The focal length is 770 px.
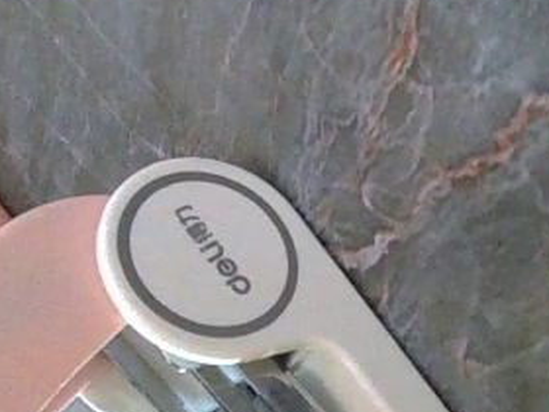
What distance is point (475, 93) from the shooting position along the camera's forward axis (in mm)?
72

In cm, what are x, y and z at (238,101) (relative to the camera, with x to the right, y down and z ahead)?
(-0.4, -1.3, 9.8)

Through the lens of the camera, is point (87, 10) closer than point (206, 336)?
No

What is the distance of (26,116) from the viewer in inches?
5.61

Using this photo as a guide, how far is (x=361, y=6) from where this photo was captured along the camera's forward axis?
0.078 meters

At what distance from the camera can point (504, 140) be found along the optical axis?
7.1cm

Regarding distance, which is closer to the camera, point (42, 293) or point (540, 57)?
point (540, 57)

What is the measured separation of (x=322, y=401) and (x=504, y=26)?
47 millimetres

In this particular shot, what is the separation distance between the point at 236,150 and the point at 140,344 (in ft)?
0.091

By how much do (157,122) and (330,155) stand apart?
0.033 meters

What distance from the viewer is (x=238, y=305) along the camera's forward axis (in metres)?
0.085

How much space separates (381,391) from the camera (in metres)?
0.085

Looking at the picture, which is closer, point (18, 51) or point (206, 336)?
point (206, 336)

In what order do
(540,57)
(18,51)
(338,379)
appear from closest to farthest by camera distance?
(540,57) < (338,379) < (18,51)

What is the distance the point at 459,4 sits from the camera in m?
0.070

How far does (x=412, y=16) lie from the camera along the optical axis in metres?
0.074

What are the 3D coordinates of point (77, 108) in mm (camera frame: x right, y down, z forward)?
(-30, -15, 128)

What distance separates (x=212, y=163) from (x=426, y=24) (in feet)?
0.113

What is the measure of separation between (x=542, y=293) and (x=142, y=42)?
6.4 centimetres

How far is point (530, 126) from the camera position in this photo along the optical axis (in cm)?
6.9

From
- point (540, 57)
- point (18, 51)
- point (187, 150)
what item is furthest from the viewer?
point (18, 51)

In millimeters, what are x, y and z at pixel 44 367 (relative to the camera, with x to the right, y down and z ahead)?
(-24, 17, 85)
